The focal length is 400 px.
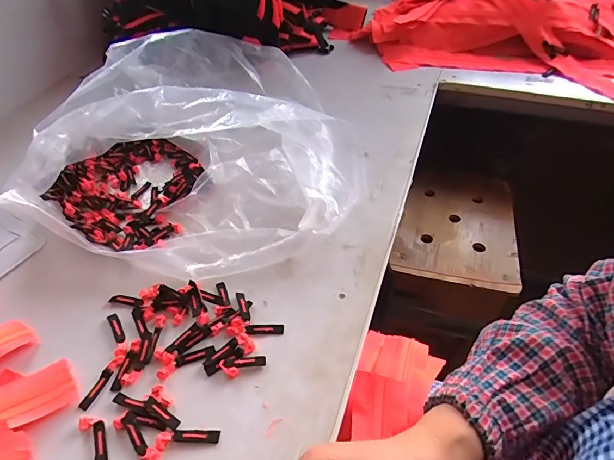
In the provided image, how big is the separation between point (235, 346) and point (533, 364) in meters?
0.310

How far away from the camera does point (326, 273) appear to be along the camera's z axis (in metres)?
0.552

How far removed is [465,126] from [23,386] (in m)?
1.017

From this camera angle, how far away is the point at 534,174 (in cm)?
112.0

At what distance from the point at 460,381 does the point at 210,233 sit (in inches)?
16.05

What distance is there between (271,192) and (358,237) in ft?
0.558

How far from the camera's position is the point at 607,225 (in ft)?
3.604

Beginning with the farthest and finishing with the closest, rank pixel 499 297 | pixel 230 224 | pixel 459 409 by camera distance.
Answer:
pixel 499 297 → pixel 230 224 → pixel 459 409

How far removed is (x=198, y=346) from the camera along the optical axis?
478mm

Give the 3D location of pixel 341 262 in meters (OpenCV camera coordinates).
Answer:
(0.049, 0.047, 0.564)

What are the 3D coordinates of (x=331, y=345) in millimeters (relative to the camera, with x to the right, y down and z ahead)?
(29, 138, 478)

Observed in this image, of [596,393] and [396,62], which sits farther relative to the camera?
[396,62]

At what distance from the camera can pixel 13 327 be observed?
0.501 m

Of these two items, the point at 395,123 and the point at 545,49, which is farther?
the point at 545,49

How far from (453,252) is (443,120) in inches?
14.80

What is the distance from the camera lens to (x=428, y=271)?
2.573 feet

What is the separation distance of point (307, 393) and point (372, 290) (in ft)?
0.532

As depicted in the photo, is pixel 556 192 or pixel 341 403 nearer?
pixel 341 403

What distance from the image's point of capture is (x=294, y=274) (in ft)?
1.807

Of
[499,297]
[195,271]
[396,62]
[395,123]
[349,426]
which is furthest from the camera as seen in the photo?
[396,62]

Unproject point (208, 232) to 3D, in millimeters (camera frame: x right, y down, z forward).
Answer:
(-146, 4, 592)

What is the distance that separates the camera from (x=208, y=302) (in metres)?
0.519

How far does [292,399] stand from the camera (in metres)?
0.434
